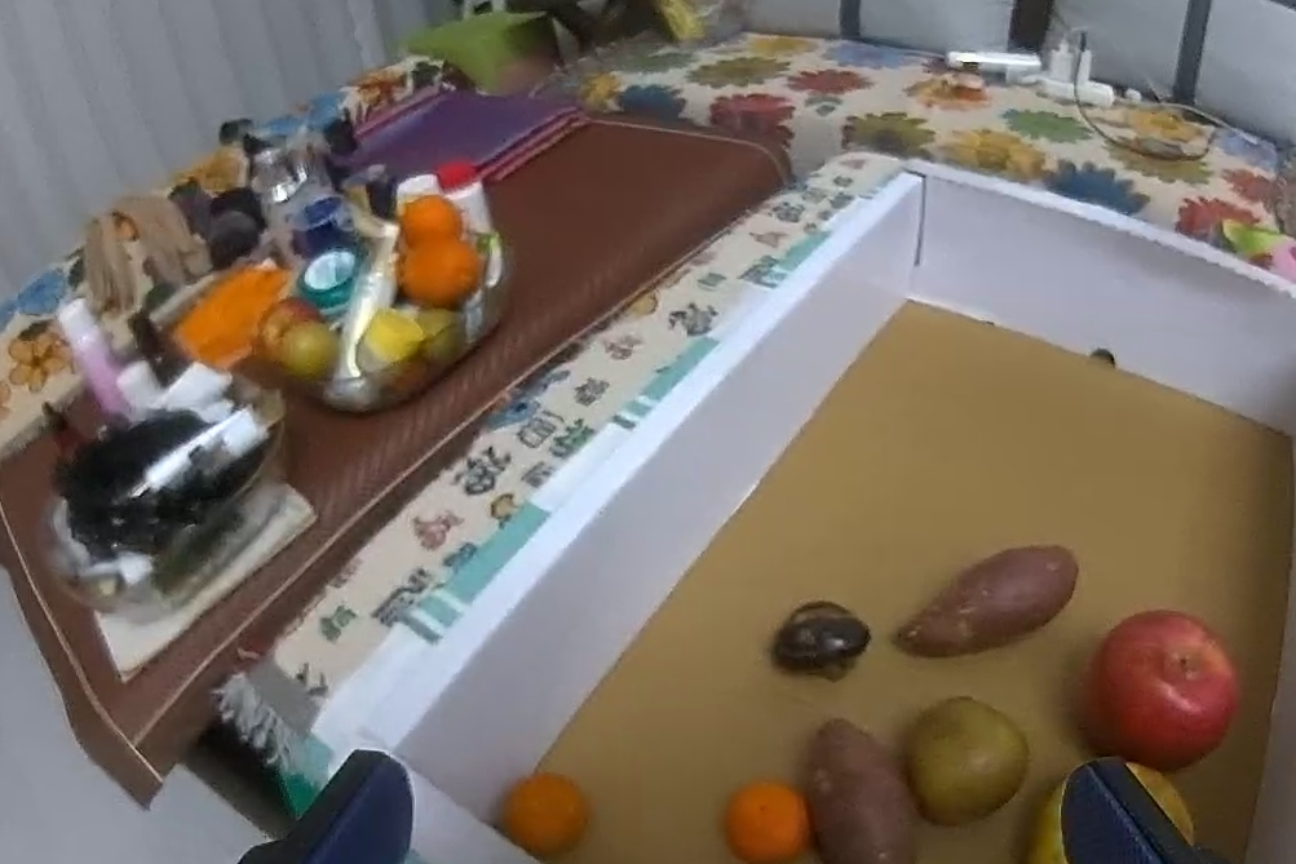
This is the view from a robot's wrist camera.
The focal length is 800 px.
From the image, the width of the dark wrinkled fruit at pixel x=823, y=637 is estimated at 3.5 cm.
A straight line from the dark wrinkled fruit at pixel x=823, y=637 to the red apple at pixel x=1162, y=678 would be 14.2 cm long.
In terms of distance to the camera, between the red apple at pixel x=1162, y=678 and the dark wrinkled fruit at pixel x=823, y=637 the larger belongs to the dark wrinkled fruit.
